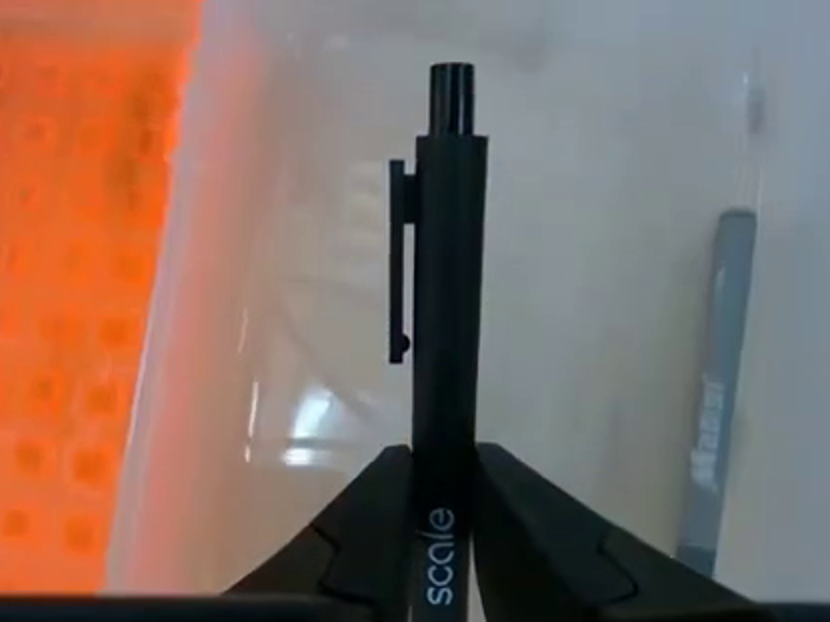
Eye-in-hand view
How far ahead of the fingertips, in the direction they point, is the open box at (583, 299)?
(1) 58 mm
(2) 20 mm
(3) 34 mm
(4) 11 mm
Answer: 1
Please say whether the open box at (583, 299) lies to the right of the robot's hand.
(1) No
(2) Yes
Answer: 2
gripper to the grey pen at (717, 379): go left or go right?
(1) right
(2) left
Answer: 1
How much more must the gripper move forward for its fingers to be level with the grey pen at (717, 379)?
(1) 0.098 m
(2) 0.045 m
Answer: 2
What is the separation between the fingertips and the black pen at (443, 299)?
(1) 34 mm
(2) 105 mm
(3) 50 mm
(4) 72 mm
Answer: 1
